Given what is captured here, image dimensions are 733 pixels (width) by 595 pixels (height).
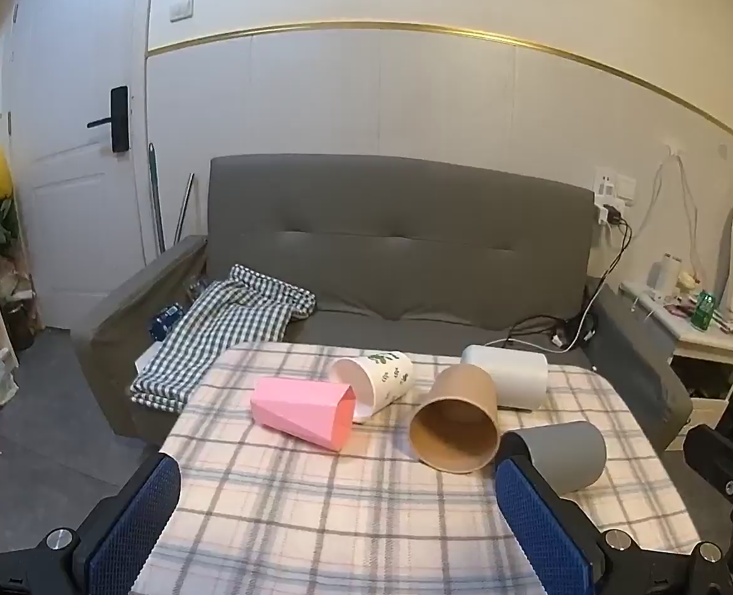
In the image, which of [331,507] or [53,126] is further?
[53,126]

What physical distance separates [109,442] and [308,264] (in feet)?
2.686

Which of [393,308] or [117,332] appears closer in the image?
[117,332]

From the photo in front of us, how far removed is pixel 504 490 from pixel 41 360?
6.218 feet

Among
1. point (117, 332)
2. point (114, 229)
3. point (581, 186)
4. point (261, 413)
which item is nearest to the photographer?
point (261, 413)

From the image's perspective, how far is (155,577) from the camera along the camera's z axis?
20.6cm

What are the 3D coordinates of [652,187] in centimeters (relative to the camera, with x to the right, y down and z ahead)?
(98.0, -41.0, 102.4)

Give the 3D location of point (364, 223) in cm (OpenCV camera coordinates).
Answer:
(-0.3, -20.7, 106.4)

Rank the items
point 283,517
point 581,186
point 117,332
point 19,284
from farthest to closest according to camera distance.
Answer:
point 19,284
point 581,186
point 117,332
point 283,517

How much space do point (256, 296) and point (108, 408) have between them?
49.5cm

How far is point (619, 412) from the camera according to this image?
44.3 centimetres

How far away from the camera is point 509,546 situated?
0.865 ft

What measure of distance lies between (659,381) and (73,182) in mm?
2006

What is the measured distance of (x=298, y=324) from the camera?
102.0cm

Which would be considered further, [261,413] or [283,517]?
[261,413]

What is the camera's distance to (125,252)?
130.6 centimetres

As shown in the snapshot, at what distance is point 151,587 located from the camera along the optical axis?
19.6 cm

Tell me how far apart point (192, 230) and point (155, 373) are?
664 millimetres

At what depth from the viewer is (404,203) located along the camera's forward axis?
1.042 metres

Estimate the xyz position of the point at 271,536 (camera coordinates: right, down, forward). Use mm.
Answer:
(-76, 192, 263)

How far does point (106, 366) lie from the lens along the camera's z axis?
715mm

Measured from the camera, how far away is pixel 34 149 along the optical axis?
1141 millimetres
